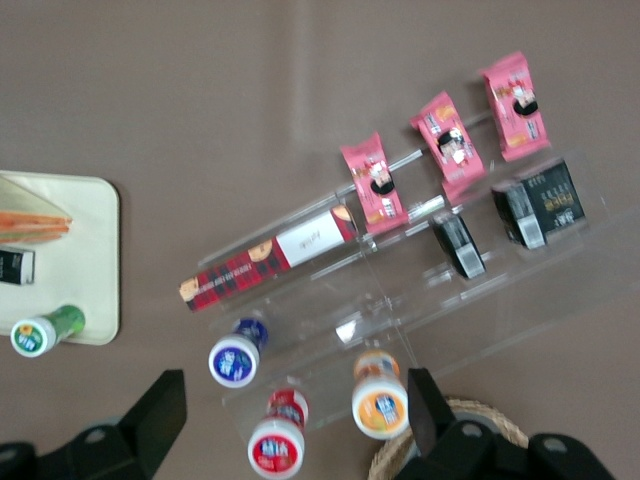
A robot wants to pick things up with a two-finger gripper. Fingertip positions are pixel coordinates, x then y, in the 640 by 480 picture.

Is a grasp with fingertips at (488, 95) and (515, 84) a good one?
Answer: No

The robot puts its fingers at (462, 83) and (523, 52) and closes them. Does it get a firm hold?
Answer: No

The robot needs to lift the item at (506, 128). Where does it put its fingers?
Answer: [[478, 126], [537, 95]]

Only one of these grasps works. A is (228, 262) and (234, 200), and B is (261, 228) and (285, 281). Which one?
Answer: B

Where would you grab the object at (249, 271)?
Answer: [[259, 234], [281, 278]]

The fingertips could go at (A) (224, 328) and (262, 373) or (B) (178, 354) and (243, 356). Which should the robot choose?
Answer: A

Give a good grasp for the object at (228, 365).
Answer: [[213, 334], [266, 371]]

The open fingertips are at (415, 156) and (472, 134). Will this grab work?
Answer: Yes

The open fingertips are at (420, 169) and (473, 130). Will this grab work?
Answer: Yes

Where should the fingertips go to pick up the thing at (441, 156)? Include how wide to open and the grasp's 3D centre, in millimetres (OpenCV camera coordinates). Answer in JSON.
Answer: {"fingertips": [[418, 162], [474, 134]], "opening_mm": 82, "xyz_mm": [162, -123, 512]}

